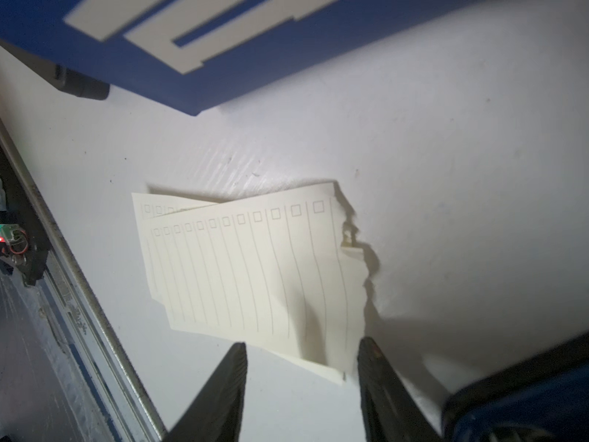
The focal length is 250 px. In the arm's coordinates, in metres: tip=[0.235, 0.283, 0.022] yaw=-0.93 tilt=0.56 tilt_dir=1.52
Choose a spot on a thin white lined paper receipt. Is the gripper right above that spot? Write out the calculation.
Thin white lined paper receipt: at (255, 266)
Where the gripper would land: (317, 330)
Gap right in the image ≈ -0.033 m
Gap up in the image ≈ 0.024 m
Image right, in the arm's axes = (cos(yaw), sin(yaw)) = (cos(-0.93), sin(-0.93)) = (0.598, -0.802)
Image up, in the arm's axes = (-sin(yaw), cos(yaw)) = (0.802, 0.598)
Move = gap right × image right + gap up × image up = -0.033 × (0.598, -0.802) + 0.024 × (0.802, 0.598) = (0.000, 0.041) m
Target = tip + move = (0.235, 0.283) + (0.000, 0.041) = (0.235, 0.324) m
Length of the move = √(0.000² + 0.041²) = 0.041 m
Lined up (within 0.02 m)? 0.041 ≥ 0.02, so no
